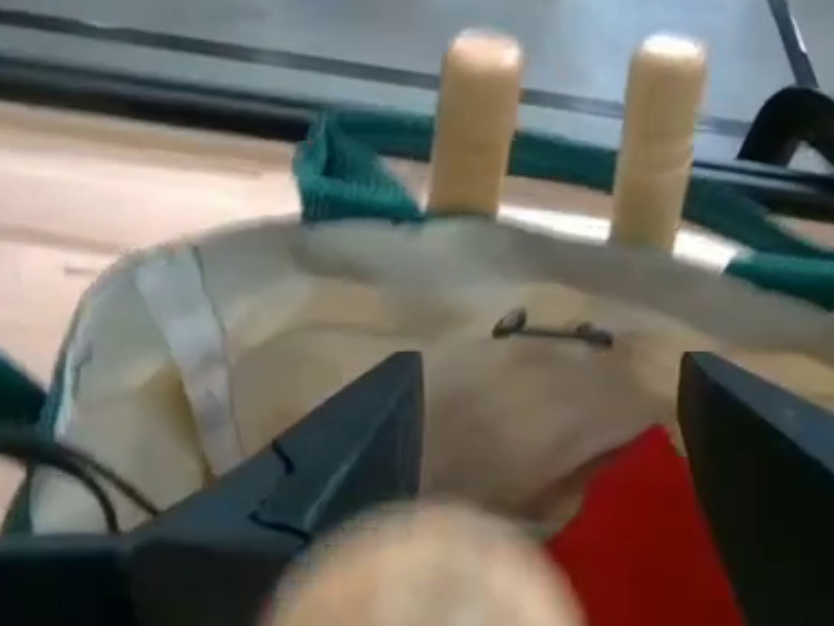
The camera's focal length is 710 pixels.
the wooden handle @ (479, 77) alignment move from the gripper's centerline - 0.6 inches left, 1.5 inches up.
remaining stroke from the jaw tips to the wooden handle @ (479, 77) - 2.0 inches.
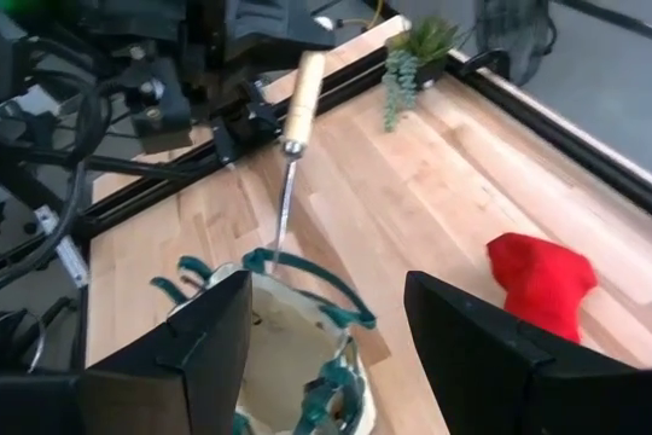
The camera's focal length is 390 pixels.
the wooden handle @ (300, 116) alignment move from the gripper's centerline - 0.4 inches left, 1.1 inches up.
remaining stroke from the jaw tips to the red glove @ (545, 273) - 9.0 inches.
